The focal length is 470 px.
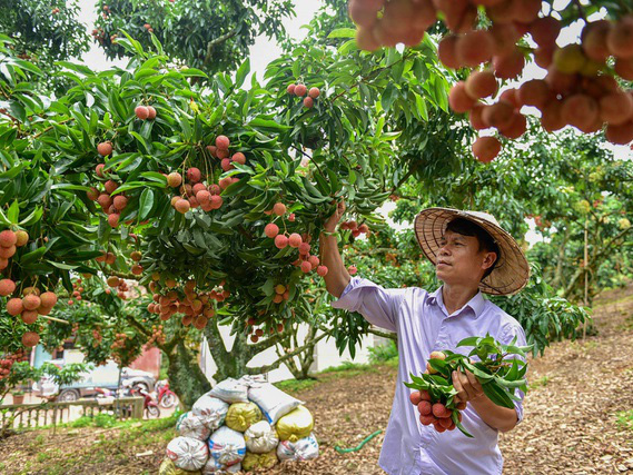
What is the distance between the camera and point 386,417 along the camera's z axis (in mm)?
6019

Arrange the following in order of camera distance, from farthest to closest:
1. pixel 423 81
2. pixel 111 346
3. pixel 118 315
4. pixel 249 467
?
1. pixel 111 346
2. pixel 118 315
3. pixel 249 467
4. pixel 423 81

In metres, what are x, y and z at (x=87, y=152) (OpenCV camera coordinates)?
(-0.77, -0.28, 1.57)

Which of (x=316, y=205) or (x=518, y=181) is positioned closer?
(x=316, y=205)

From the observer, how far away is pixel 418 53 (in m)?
1.53

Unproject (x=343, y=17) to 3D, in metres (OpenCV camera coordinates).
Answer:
(0.30, -2.47, 5.26)

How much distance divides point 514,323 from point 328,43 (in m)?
4.08

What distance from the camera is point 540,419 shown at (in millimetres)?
5075

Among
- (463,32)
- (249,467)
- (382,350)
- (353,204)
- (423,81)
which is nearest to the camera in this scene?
(463,32)

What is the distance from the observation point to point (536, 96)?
0.50 m

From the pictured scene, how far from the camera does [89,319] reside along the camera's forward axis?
227 inches

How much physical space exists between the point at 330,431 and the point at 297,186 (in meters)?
4.70

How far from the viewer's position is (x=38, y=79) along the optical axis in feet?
14.8

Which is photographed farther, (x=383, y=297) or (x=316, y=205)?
(x=383, y=297)

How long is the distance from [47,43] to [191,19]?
1829 millimetres

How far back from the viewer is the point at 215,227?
5.41 feet

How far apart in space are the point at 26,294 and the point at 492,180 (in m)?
4.11

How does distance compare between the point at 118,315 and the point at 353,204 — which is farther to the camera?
the point at 118,315

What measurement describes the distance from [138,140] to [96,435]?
286 inches

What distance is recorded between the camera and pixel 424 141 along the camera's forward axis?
305 centimetres

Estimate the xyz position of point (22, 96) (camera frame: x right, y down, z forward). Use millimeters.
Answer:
(-991, -477, 1585)

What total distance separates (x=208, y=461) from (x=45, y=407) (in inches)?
218

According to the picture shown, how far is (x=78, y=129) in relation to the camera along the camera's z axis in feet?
5.30
